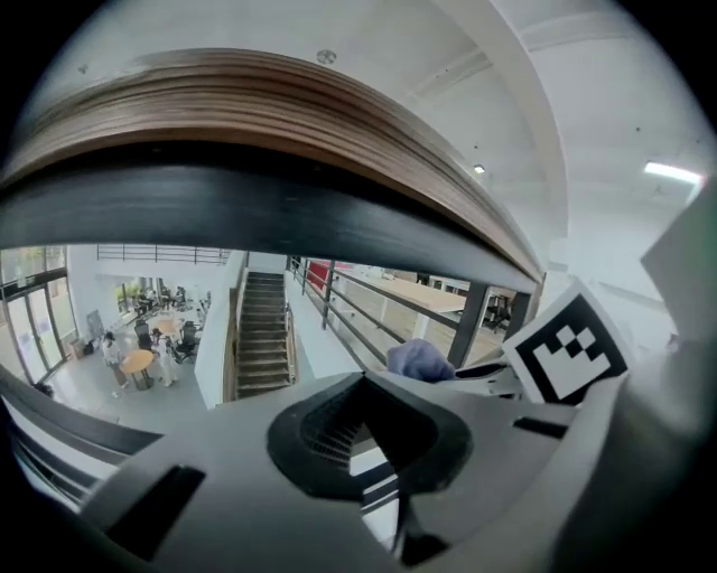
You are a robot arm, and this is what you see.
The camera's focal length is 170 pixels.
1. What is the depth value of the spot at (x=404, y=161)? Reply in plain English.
Roughly 15.2cm from the viewpoint.
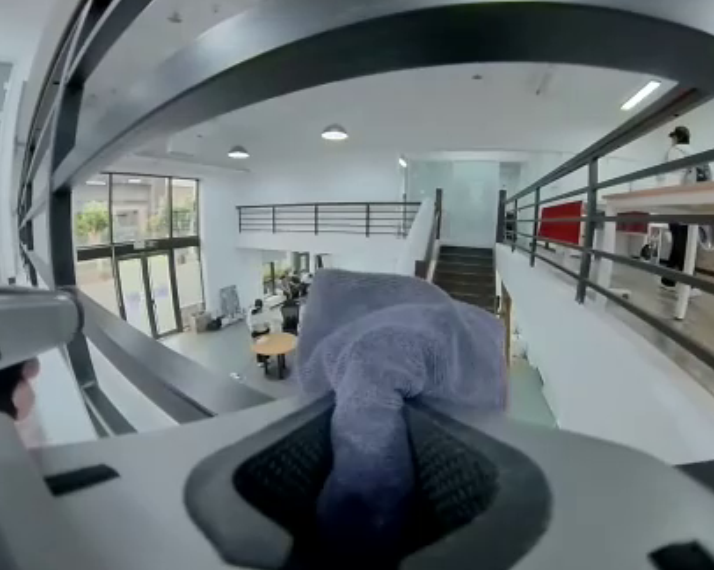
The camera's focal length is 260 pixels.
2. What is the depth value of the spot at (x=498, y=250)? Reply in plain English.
Roughly 497.9cm from the viewpoint.
